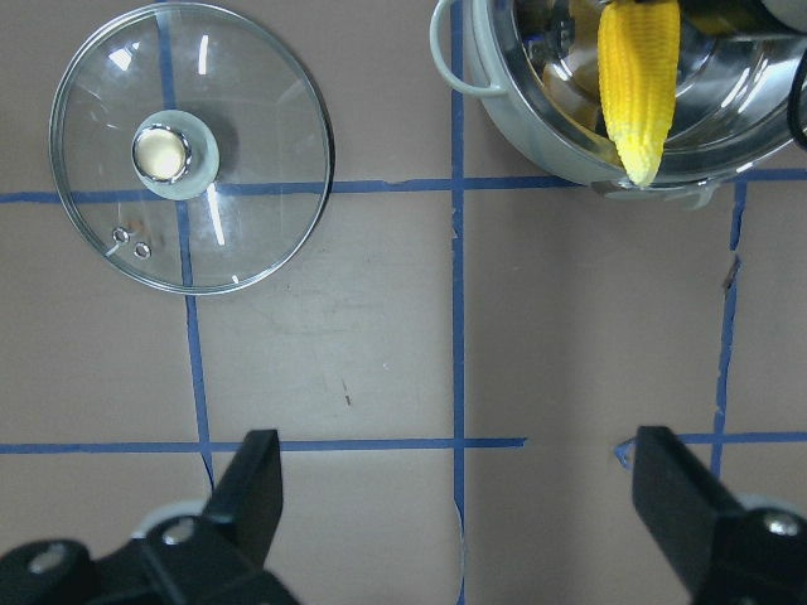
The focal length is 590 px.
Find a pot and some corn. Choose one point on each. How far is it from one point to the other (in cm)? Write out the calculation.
Pot: pixel (568, 144), depth ≈ 36.4 cm
Corn: pixel (639, 32), depth ≈ 32.7 cm
Difference in the image plane ≈ 6.1 cm
Depth difference = 36.4 − 32.7 = 3.7 cm
Straight-line distance = √(difference in the image plane² + depth difference²) = √(6.1² + 3.7²) = 7.1 cm
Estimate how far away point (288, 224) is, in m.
0.515
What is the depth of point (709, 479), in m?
0.116
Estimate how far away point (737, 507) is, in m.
0.108
